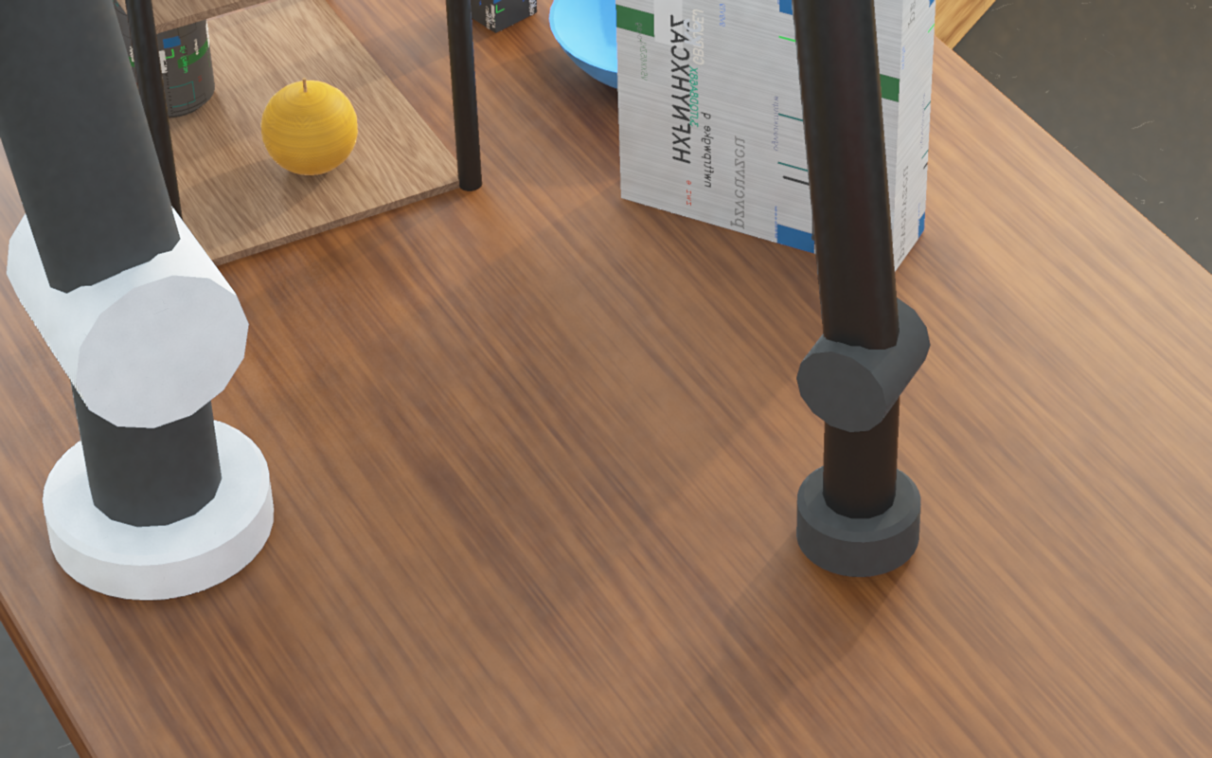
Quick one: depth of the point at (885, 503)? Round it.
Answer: 1.8 m.
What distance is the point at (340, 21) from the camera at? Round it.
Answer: 2.2 m.
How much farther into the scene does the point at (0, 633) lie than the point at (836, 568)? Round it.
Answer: 1.1 m.
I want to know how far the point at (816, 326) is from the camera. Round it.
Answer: 2.0 m.
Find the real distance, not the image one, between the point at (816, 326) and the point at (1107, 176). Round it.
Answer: 1.5 m.
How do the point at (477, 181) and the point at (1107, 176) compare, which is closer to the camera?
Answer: The point at (477, 181).
